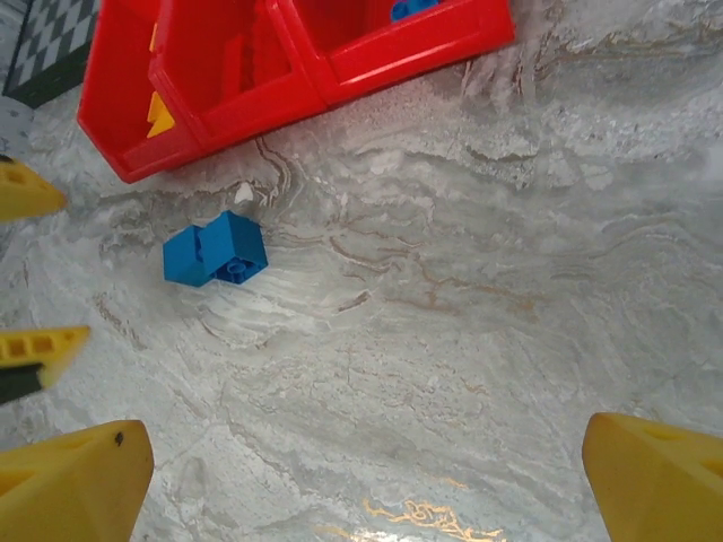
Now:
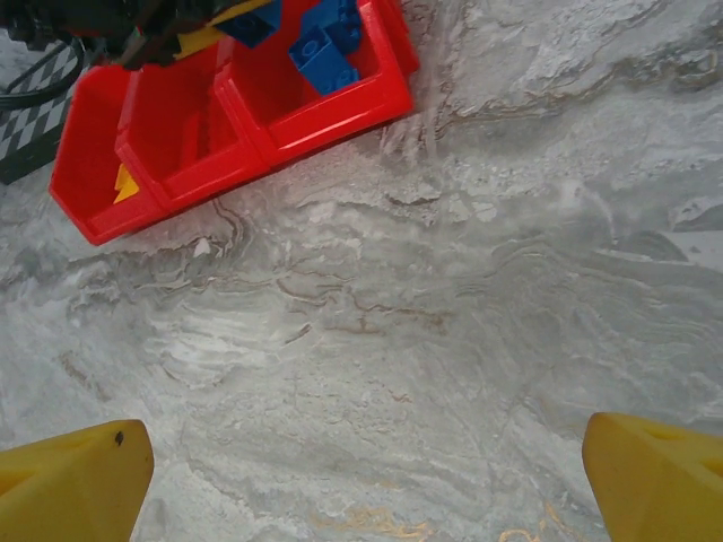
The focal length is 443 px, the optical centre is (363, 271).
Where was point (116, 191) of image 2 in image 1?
[150, 123]
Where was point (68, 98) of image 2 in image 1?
[95, 11]
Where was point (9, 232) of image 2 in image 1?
[38, 160]
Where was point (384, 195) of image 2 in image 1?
[465, 147]
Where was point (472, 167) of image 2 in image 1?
[583, 119]
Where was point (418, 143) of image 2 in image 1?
[511, 85]
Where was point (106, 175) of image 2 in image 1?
[139, 105]
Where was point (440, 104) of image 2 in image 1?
[543, 35]
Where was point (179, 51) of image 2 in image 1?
moved
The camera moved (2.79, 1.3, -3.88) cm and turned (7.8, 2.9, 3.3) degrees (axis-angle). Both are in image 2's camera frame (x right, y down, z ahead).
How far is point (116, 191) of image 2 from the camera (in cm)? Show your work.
Same point in image 1: (150, 123)
Lens distortion: small
With the camera's turn undone = (150, 123) rotated by (-7.8, -2.9, -3.3) degrees = (123, 197)
Shift in x = 123 - 116 = 7 px, too small to triangulate
Depth ~ 46.9 cm
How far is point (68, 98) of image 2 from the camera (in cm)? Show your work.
Same point in image 1: (95, 11)
Lens distortion: small
With the camera's turn undone = (95, 11) rotated by (-7.8, -2.9, -3.3) degrees = (70, 95)
Shift in y = 95 - 98 = -3 px, too small to triangulate
Depth ~ 58.3 cm
